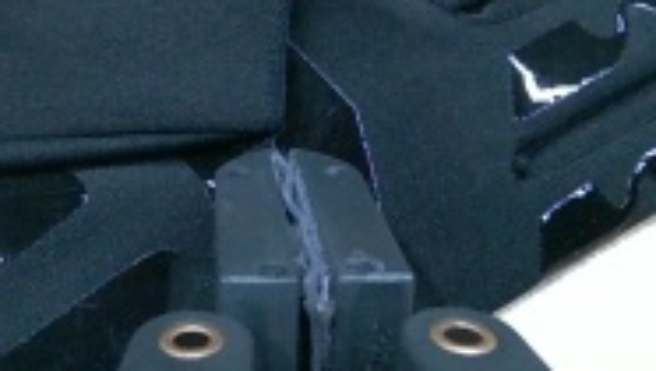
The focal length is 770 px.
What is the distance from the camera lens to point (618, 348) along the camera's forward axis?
121mm

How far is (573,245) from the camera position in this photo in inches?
4.38

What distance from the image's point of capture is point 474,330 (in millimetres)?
73

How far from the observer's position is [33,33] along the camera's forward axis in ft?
0.370

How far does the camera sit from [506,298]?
0.109 metres

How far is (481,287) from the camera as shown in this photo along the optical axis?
0.355 ft
